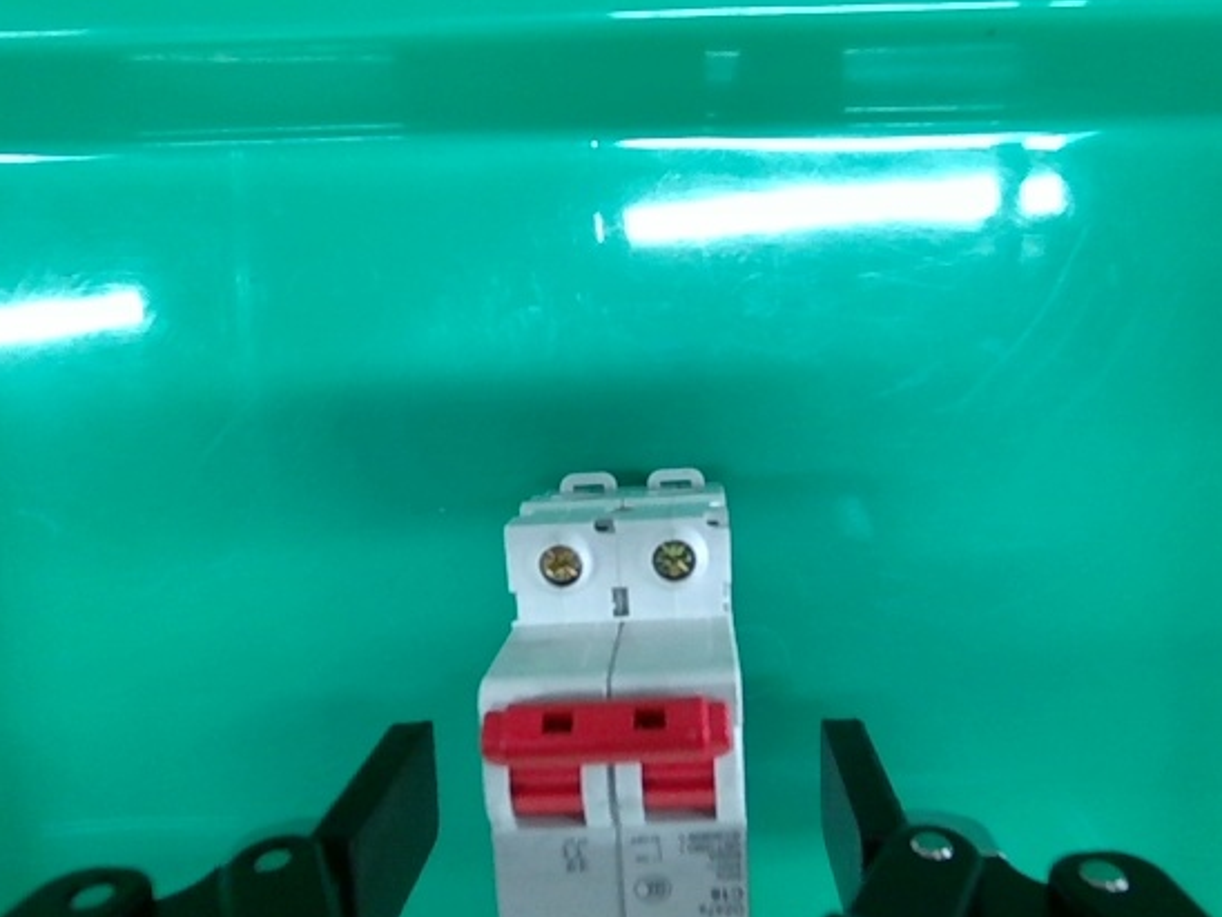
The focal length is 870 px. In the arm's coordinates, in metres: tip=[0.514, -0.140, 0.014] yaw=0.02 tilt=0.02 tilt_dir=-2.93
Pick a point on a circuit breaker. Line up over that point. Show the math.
Circuit breaker: at (612, 761)
Going straight down, the gripper lands at: (626, 752)
Error right in the picture ≈ 0.002 m
Error up in the picture ≈ 0.020 m
Picture right, in the arm's axes = (cos(yaw), sin(yaw)) = (cos(0.02), sin(0.02)) = (1.000, 0.020)
Picture up, in the arm's axes = (-sin(yaw), cos(yaw)) = (-0.020, 1.000)
Move = error right × picture right + error up × picture up = 0.002 × (1.000, 0.020) + 0.020 × (-0.020, 1.000) = (0.002, 0.020) m
Goal = tip + move = (0.514, -0.140) + (0.002, 0.020) = (0.516, -0.120) m
Distance to move = √(0.002² + 0.020²) = 0.02010 m
Lined up before moving (within 0.02 m)? 0.02010 ≥ 0.02, so no
